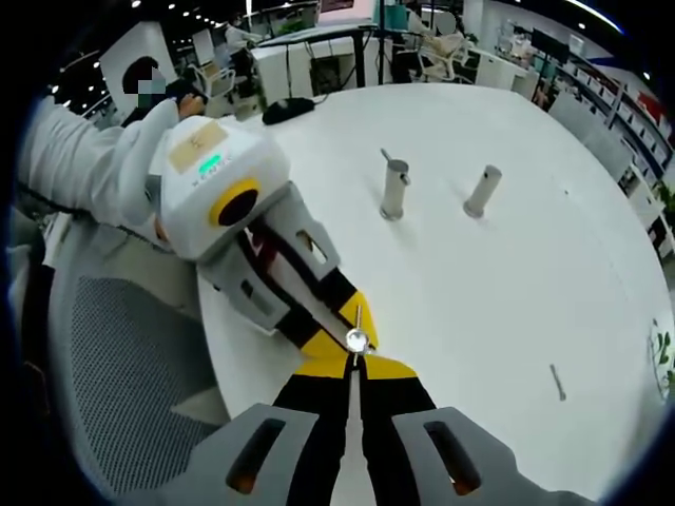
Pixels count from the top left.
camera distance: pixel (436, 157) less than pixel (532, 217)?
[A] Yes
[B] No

[B] No

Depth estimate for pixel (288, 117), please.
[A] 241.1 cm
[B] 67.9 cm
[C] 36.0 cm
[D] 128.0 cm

[C] 36.0 cm

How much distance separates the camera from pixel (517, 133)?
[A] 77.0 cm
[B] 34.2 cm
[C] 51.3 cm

[B] 34.2 cm

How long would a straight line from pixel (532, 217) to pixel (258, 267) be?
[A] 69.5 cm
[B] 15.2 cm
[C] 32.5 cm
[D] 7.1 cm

[C] 32.5 cm

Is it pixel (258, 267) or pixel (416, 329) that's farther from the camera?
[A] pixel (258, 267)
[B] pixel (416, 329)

[B] pixel (416, 329)

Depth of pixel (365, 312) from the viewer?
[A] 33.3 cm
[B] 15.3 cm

[B] 15.3 cm

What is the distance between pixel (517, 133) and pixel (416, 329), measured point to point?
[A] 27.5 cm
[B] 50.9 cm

[B] 50.9 cm

